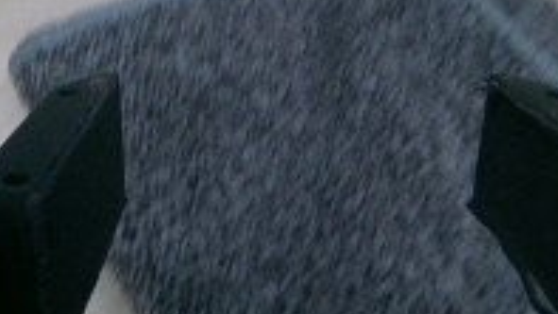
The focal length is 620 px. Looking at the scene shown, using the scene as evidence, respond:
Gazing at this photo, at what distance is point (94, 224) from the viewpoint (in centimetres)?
8.6

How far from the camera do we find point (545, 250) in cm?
8.5

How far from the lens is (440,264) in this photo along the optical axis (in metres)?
0.146

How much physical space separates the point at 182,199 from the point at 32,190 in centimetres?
8.1

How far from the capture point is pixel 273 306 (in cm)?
13.7

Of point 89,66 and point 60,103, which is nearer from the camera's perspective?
point 60,103

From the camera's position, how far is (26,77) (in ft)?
0.532

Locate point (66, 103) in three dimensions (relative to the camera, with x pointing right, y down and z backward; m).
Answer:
(-0.031, -0.008, -0.088)

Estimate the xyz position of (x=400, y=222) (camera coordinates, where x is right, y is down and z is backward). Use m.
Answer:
(0.029, 0.015, -0.154)

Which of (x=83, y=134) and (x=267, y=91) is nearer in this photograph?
(x=83, y=134)

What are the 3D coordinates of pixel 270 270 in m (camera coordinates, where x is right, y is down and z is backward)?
(-0.002, 0.025, -0.142)

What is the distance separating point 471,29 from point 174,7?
0.086 meters

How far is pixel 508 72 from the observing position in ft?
0.567

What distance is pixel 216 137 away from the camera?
0.158 metres

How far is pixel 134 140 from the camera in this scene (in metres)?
0.157

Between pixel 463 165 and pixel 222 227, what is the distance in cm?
6.4

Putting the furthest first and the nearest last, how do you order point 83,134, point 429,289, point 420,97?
point 420,97, point 429,289, point 83,134

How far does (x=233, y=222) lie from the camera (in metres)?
0.147

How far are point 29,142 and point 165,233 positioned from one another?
0.228 ft

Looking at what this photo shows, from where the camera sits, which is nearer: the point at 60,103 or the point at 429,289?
the point at 60,103

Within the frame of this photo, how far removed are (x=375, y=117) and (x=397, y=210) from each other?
25 mm

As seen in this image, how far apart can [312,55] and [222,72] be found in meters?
0.026

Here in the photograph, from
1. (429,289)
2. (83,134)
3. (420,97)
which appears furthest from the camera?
(420,97)
